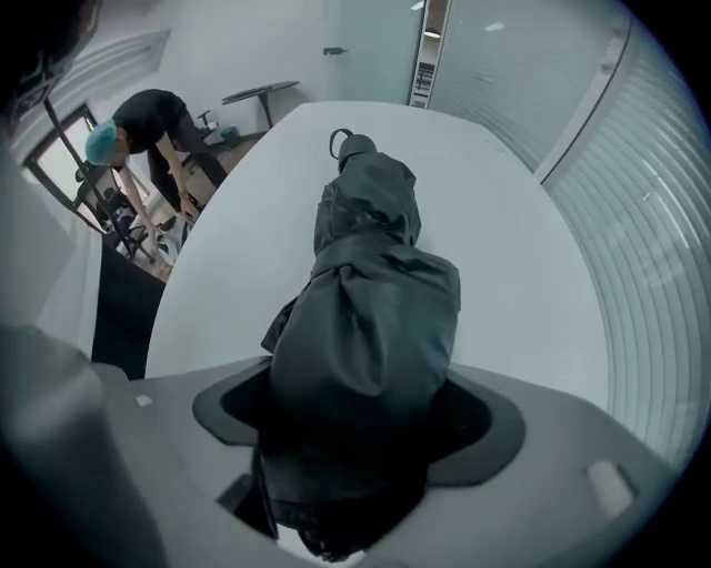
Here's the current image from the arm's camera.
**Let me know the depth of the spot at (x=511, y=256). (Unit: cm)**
The camera sees the spot at (x=511, y=256) at a depth of 19.1cm.

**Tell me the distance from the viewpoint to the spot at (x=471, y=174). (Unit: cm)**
The depth of the spot at (x=471, y=174) is 24.7cm.

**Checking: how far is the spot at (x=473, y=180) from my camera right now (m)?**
The z-distance from the camera to the spot at (x=473, y=180) is 0.241m.

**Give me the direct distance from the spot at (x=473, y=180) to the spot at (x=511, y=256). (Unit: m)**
The distance separating the spot at (x=473, y=180) and the spot at (x=511, y=256) is roughly 0.157m.

